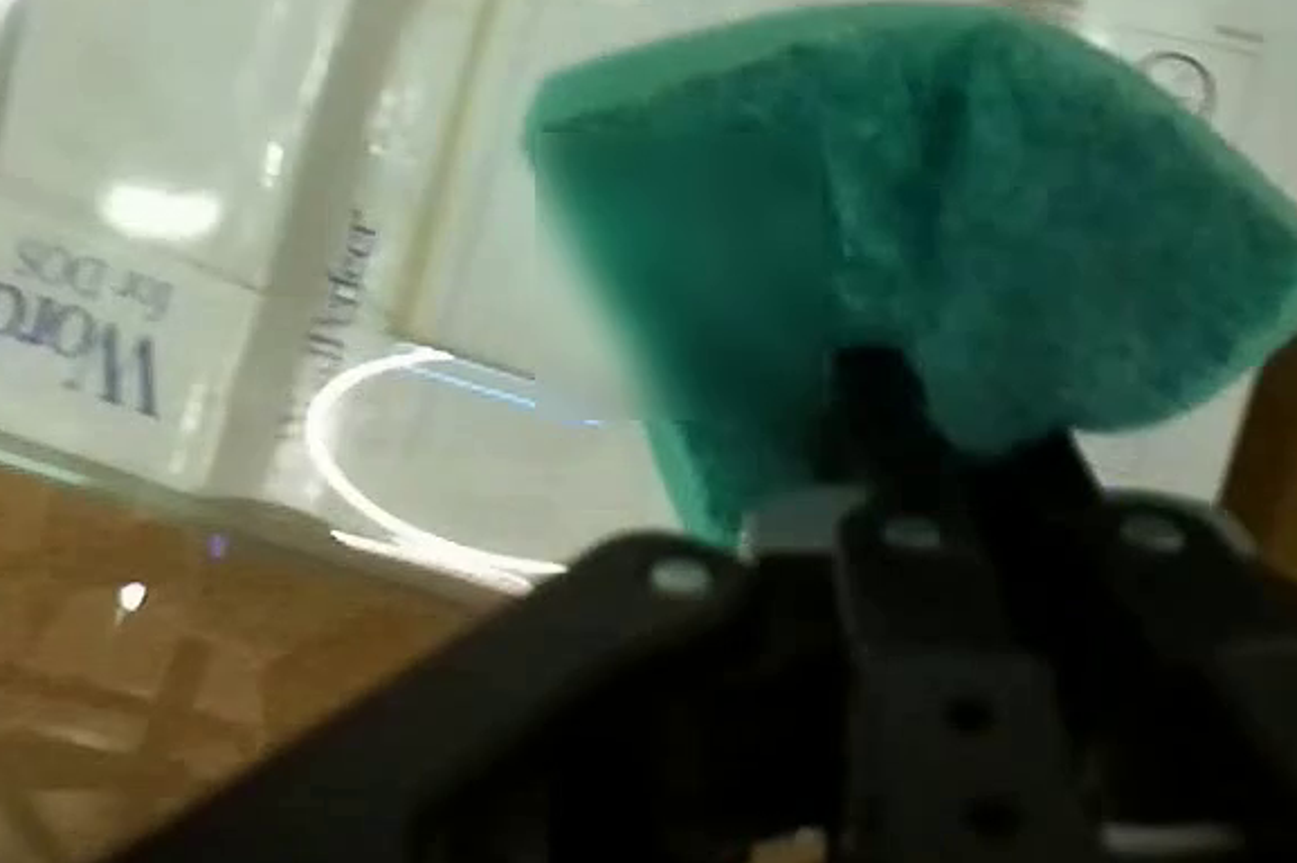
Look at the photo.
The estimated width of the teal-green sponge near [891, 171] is 1.7 in.
